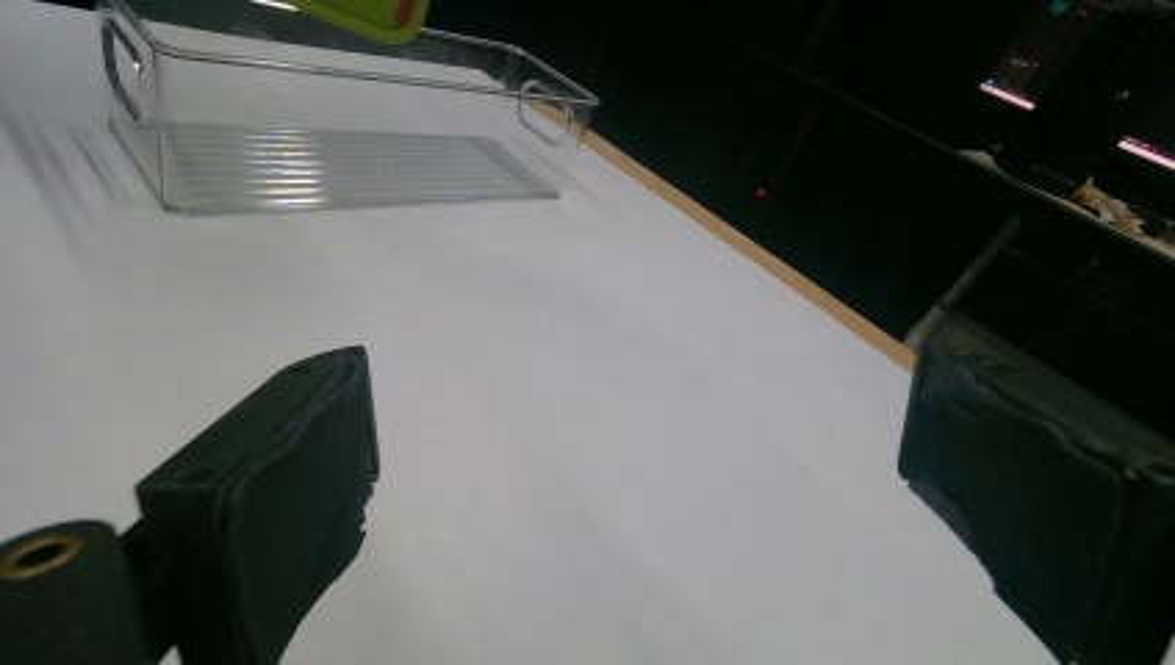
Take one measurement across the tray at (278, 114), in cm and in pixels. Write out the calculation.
Real span ≈ 26.4 cm
Edges: (109, 106), (594, 106)
Span in the image = 594 − 109 = 485 px
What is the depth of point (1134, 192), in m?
1.261
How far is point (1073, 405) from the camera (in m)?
0.069
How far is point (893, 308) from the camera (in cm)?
162.8
